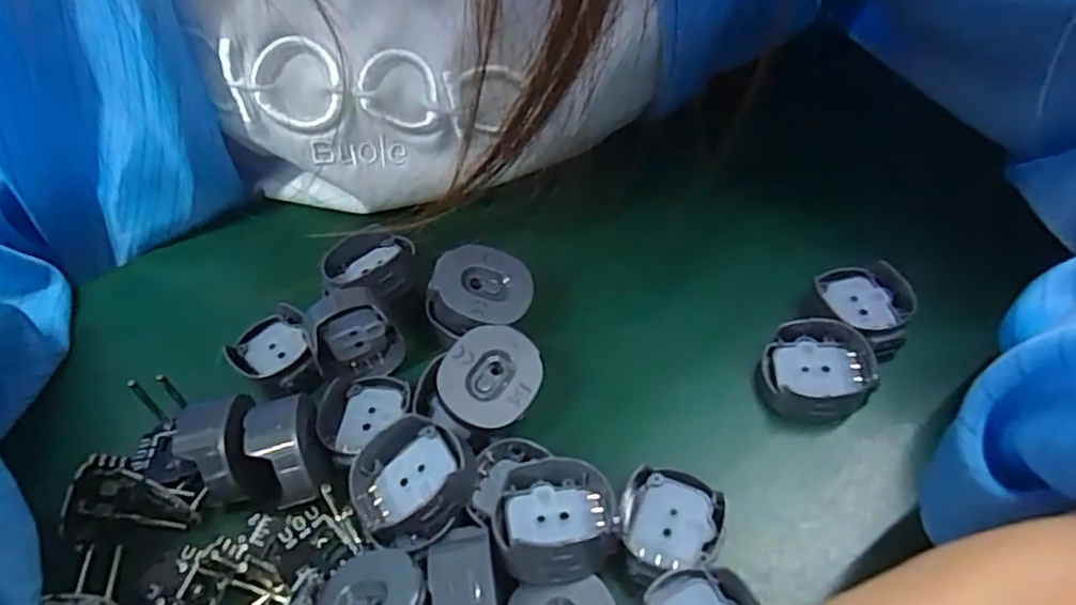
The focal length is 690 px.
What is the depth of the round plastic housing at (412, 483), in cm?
17.1
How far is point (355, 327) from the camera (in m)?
0.189
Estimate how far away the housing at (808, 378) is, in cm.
19.0
